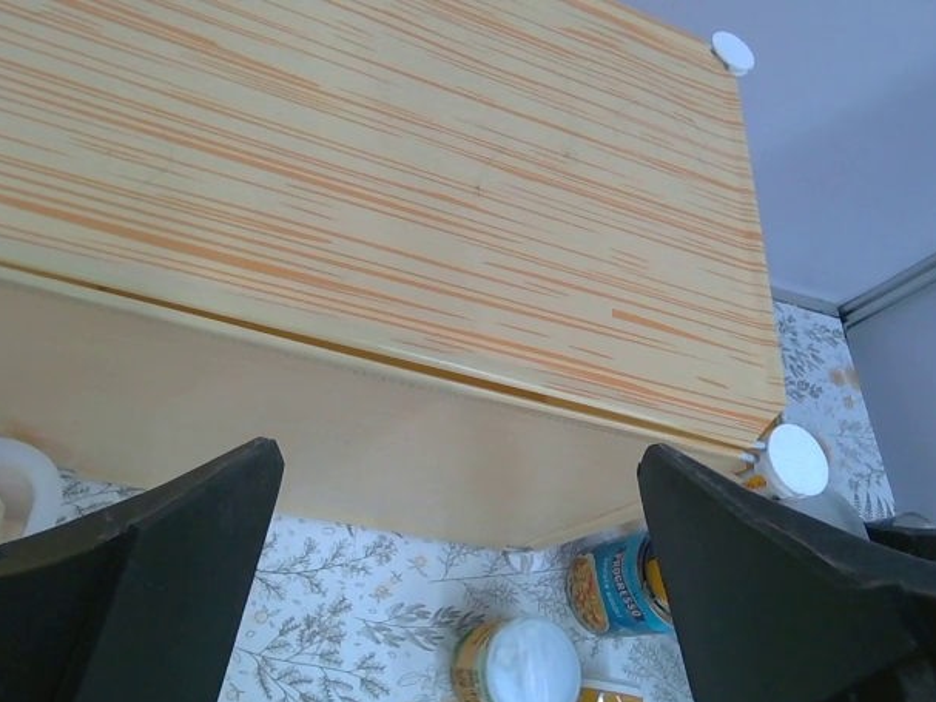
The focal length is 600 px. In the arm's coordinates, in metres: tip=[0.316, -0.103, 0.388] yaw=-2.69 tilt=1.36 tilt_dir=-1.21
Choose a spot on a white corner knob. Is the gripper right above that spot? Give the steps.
White corner knob: at (730, 47)
Spot straight below the gripper: (279, 609)
Gap right in the image ≈ 0.220 m
Gap up in the image ≈ 0.344 m
Image right, in the arm's axes = (cos(yaw), sin(yaw)) = (cos(-2.69), sin(-2.69)) = (-0.900, -0.436)
Image up, in the arm's axes = (-sin(yaw), cos(yaw)) = (0.436, -0.900)
Move = gap right × image right + gap up × image up = 0.220 × (-0.900, -0.436) + 0.344 × (0.436, -0.900) = (-0.048, -0.406) m
Goal = tip + move = (0.316, -0.103) + (-0.048, -0.406) = (0.268, -0.509) m
Distance to move = √((-0.048)² + (-0.406)²) = 0.409 m
Lined up (within 0.02 m)? 0.409 ≥ 0.02, so no
